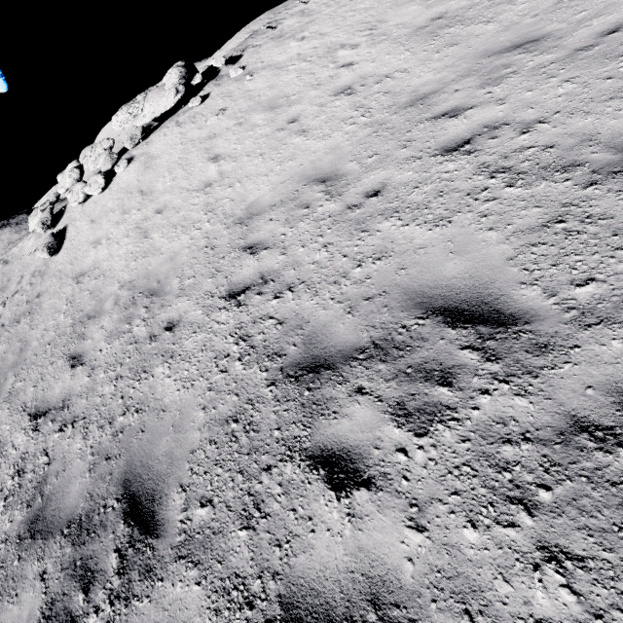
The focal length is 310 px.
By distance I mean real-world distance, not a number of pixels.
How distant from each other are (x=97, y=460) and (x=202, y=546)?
2.43m

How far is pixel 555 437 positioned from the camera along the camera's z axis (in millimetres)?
2186

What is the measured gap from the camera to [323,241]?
16.3 ft

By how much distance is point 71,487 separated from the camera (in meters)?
4.19

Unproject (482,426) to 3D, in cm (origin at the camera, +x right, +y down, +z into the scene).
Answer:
(134, 90, 244)

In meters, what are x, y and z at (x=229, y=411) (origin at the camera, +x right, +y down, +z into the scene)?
(-1.00, 1.21, 3.78)

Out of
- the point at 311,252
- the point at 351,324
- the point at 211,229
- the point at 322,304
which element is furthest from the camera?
the point at 211,229

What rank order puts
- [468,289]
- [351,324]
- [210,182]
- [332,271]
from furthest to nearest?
[210,182], [332,271], [351,324], [468,289]

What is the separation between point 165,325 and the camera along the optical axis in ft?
18.1

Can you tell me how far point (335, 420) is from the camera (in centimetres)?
306

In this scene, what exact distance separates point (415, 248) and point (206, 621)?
4.22 m

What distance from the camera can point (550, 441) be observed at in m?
2.19

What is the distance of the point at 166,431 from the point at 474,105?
6.83 metres

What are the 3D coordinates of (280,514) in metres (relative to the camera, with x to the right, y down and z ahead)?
(-0.27, 1.78, 2.73)

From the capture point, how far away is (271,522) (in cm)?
273

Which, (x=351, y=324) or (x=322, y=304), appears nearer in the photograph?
(x=351, y=324)

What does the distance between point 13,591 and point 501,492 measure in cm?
523

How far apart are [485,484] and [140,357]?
5.20 m

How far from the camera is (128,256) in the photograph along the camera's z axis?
7.67 metres

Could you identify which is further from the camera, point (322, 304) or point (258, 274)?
point (258, 274)

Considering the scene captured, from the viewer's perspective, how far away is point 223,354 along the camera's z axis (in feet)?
14.7

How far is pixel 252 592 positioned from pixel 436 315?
291 centimetres

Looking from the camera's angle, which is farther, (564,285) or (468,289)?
(468,289)
